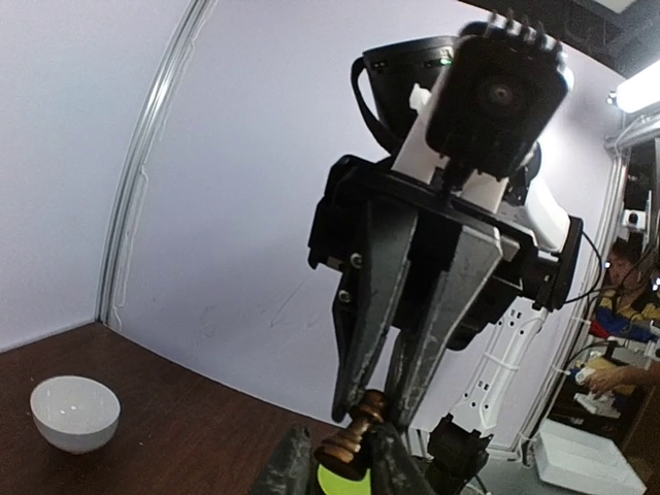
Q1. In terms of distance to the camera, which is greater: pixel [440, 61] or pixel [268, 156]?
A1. Looks like pixel [268, 156].

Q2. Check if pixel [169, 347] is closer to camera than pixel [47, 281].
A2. No

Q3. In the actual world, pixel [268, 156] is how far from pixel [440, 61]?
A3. That's roughly 538 millimeters.

